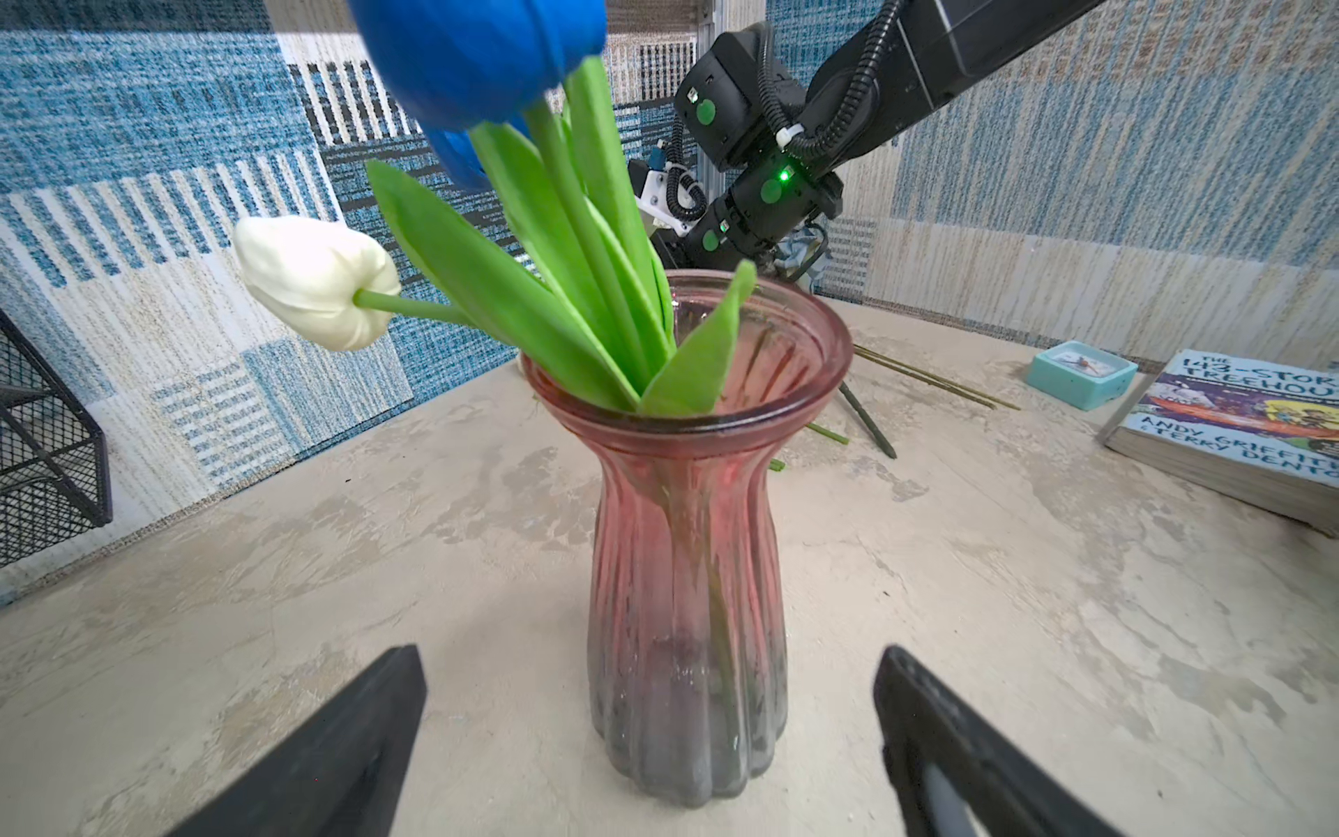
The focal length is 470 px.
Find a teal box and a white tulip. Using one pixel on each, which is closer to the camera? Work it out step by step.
Teal box: pixel (1076, 373), depth ≈ 44.9 cm
White tulip: pixel (309, 259), depth ≈ 12.5 cm
Compare the depths: 12.5 < 44.9
Closer to the camera: white tulip
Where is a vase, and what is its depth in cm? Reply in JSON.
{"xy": [685, 640], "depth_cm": 17.3}
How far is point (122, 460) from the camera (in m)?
0.41
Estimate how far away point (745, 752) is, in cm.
20.3
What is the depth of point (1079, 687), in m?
0.26
